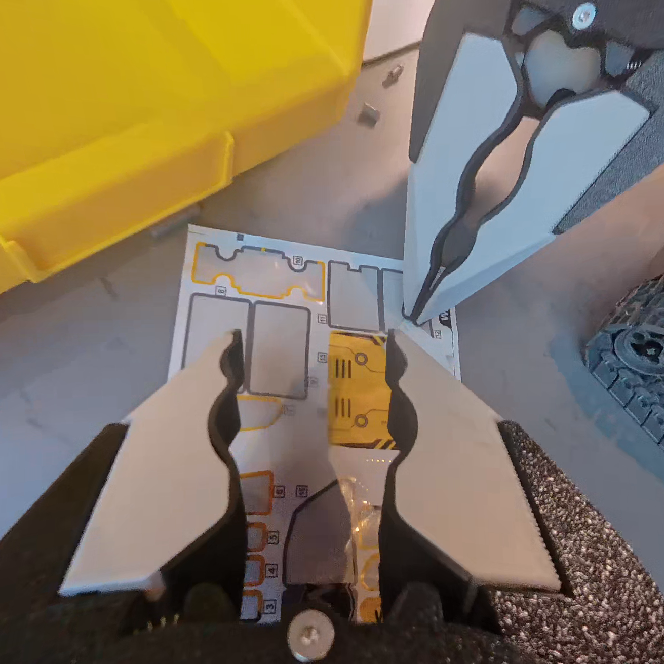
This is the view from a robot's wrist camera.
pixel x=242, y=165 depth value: 17 cm
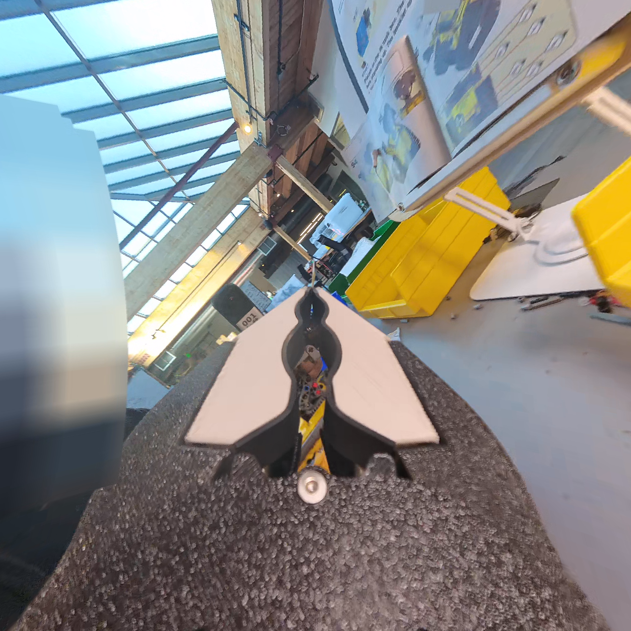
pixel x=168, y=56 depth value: 397 cm
